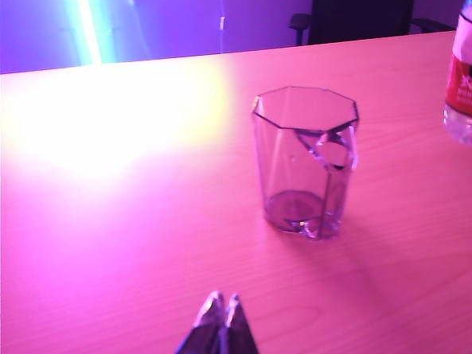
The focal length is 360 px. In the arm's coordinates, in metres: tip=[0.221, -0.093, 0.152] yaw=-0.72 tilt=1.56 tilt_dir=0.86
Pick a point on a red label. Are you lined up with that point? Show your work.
Red label: pixel (470, 95)
Going straight down, the gripper lands: below the image
Gap right in the image ≈ 0.202 m
Gap up in the image ≈ 0.270 m
Image right, in the arm's axes = (cos(yaw), sin(yaw)) = (cos(-0.72), sin(-0.72)) = (0.752, -0.659)
Image up, in the arm's axes = (-sin(yaw), cos(yaw)) = (0.659, 0.752)
Move = gap right × image right + gap up × image up = 0.202 × (0.752, -0.659) + 0.270 × (0.659, 0.752) = (0.330, 0.070) m
New position = tip + move = (0.221, -0.093) + (0.330, 0.070) = (0.551, -0.023) m
Length of the move = √(0.330² + 0.070²) = 0.337 m
Lined up (within 0.02 m)? 0.337 ≥ 0.02, so no
